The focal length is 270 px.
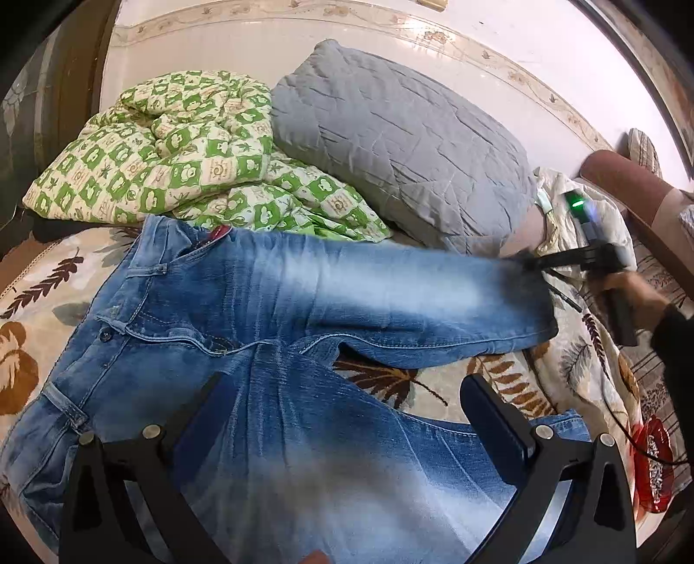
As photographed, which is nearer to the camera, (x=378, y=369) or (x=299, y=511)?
(x=299, y=511)

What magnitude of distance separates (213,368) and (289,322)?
7.8 centimetres

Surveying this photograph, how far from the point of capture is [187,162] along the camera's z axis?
0.279 metres

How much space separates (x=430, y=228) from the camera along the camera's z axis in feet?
1.360

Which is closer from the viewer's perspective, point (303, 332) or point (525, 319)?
point (303, 332)

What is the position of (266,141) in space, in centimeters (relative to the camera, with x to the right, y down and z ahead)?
(-12.5, -24.9, 35.5)

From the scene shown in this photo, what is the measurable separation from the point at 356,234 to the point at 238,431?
13.45 inches

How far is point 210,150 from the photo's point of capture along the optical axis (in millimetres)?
294

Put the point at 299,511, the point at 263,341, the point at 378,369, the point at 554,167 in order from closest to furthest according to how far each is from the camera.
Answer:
the point at 299,511 → the point at 263,341 → the point at 378,369 → the point at 554,167

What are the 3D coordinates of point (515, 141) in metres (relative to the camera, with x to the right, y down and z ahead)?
(0.378, -0.351, 0.426)

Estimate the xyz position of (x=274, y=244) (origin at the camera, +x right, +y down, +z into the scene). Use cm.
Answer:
(-7.6, -5.7, 27.3)

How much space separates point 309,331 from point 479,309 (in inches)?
7.99

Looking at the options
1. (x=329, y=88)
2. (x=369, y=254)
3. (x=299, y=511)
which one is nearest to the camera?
(x=299, y=511)

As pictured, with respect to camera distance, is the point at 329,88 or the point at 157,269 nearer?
the point at 157,269

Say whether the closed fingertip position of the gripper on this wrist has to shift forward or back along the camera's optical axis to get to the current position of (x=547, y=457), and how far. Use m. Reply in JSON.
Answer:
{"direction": "back", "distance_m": 0.080}

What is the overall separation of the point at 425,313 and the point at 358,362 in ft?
0.284

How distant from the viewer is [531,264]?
1.033ft

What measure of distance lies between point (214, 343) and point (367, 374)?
0.137m

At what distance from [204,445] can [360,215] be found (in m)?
0.403

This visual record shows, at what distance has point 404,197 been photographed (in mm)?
396

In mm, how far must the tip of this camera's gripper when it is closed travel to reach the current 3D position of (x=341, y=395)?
59

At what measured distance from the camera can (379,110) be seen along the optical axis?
38.6cm

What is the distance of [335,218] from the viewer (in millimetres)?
421

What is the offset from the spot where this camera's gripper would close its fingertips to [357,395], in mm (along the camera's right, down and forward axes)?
(8, 35, 52)

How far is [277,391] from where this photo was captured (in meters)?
0.174

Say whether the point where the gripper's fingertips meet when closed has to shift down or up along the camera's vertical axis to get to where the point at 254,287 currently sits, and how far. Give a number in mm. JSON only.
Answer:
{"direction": "up", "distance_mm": 45}

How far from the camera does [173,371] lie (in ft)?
0.549
